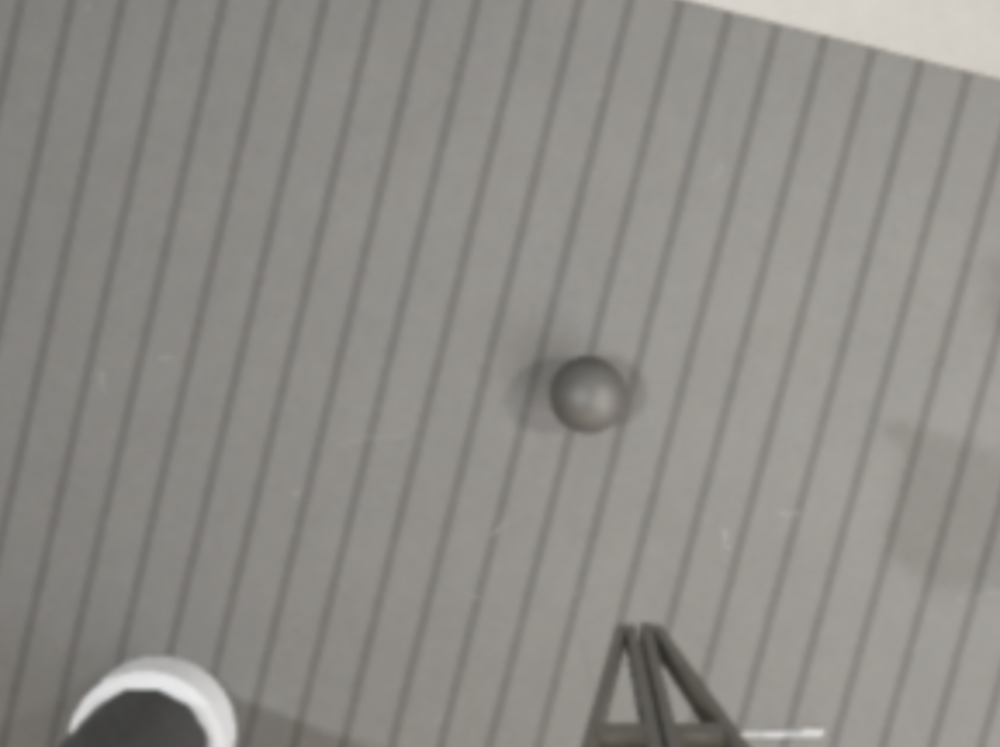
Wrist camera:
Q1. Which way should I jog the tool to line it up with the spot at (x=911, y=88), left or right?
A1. right

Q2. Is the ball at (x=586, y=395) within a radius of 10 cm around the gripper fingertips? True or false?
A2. false

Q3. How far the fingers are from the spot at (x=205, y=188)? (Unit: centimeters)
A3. 38.0 cm

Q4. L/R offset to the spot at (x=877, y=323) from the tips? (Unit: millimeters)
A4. right: 186 mm

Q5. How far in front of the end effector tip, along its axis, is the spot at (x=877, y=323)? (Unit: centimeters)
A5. 30.1 cm

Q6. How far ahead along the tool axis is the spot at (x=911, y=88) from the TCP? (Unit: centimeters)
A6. 33.3 cm

